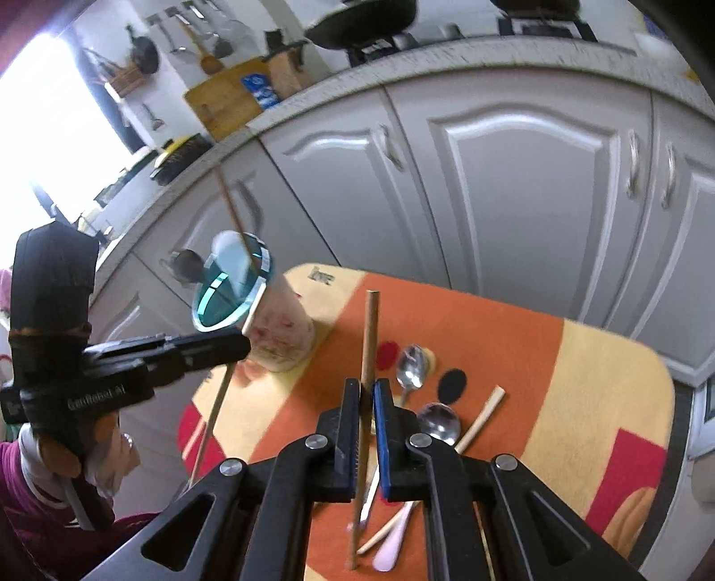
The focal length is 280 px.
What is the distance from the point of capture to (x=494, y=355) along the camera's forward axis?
24.4cm

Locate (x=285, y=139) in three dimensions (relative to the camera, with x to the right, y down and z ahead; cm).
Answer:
(-19.6, -46.8, 59.6)

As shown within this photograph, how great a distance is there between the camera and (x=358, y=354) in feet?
1.024

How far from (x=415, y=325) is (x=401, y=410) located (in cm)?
21.2

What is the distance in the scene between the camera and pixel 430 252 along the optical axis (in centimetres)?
68.6

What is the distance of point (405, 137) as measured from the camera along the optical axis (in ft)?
1.447

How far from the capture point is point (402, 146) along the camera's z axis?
45.8 centimetres

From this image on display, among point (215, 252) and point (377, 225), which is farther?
point (377, 225)

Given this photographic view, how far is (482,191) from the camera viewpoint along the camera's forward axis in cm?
44.4

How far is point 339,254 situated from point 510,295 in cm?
60.2

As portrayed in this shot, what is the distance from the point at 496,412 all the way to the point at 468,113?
1.408ft

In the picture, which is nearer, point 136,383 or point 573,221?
point 136,383

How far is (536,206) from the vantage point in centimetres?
39.1

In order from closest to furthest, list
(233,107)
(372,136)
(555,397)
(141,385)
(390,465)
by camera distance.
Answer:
(390,465) → (141,385) → (555,397) → (372,136) → (233,107)

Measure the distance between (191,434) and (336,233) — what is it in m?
0.720

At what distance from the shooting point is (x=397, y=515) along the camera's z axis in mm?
190

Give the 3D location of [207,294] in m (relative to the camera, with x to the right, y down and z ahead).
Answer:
(-0.194, -0.029, 0.312)

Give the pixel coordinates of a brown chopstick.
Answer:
(371, 331)
